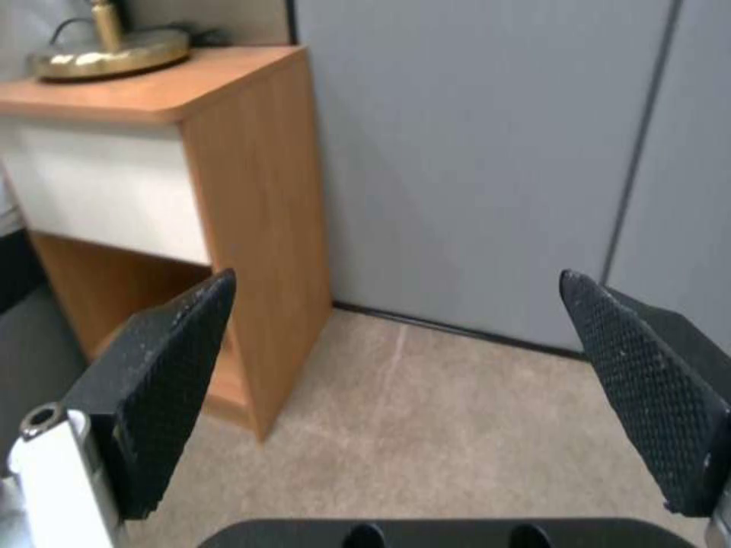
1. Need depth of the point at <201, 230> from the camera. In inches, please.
19.2 inches
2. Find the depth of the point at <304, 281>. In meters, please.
0.759 meters
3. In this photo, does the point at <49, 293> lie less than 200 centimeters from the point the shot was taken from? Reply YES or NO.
YES
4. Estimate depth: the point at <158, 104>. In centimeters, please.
43.3 centimeters
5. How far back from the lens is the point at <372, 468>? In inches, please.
23.8 inches
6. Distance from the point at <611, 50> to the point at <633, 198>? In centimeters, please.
18.4 centimeters
